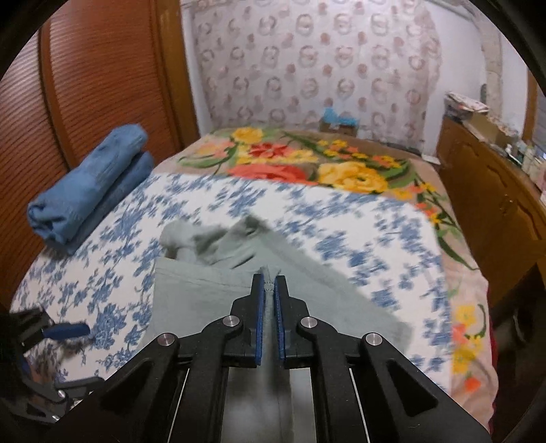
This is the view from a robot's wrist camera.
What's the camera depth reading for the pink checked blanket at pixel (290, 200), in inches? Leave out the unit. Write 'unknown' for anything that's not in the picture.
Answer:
unknown
Where along the depth axis is the spot at pixel (387, 189), counting from the camera, in inches? Leave out the unit.
Answer:
29.8
quick check: the spot at pixel (127, 134) or the bright flowered blanket at pixel (307, 163) closer to cam? Write 'unknown' for anything that's not in the picture.
Answer:
spot at pixel (127, 134)
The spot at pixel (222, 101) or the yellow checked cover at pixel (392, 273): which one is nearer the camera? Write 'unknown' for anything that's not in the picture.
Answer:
unknown
